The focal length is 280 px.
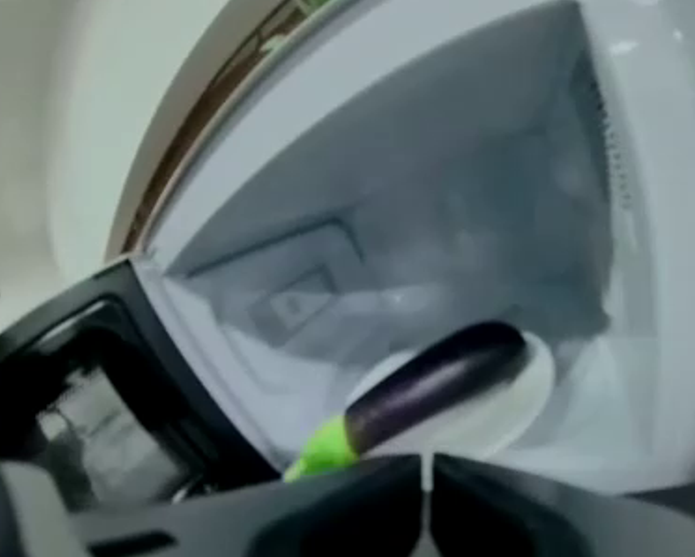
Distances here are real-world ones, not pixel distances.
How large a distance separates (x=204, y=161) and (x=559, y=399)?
223mm

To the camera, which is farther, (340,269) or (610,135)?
(340,269)

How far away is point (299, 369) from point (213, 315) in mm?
102

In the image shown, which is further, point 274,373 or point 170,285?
point 274,373

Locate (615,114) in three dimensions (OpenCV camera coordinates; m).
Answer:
(0.068, -0.049, 0.050)

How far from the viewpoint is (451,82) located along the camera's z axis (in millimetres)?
89

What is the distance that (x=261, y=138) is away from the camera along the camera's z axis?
0.361 feet

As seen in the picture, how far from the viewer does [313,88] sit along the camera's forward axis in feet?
0.294

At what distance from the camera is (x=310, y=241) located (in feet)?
1.163

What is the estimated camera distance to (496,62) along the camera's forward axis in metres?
0.075

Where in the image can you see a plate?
[517, 408]

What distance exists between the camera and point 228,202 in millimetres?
144

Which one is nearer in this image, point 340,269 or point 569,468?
point 569,468

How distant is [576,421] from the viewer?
3.86 inches

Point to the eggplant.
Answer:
(431, 386)

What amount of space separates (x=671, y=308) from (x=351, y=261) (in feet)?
1.188

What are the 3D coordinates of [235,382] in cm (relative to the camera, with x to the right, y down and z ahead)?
(-10.1, 8.8, 23.9)

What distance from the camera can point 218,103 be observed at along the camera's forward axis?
0.657 m

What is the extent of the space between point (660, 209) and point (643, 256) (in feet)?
0.065
